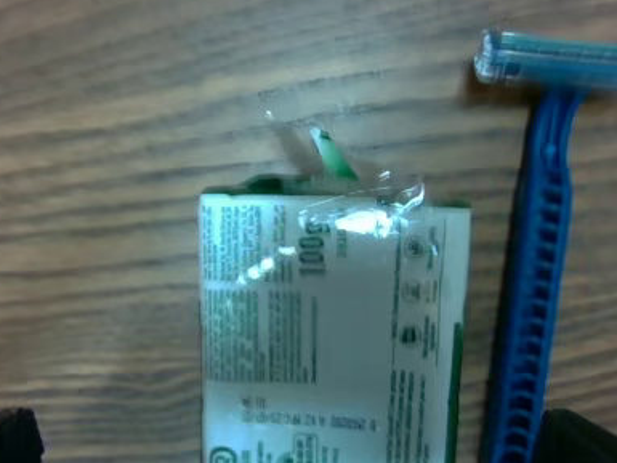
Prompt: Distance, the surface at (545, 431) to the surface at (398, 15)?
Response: 10.1 cm

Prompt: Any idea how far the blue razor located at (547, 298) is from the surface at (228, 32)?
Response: 10.2 cm

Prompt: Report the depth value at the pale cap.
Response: I don't see any pale cap in this image.

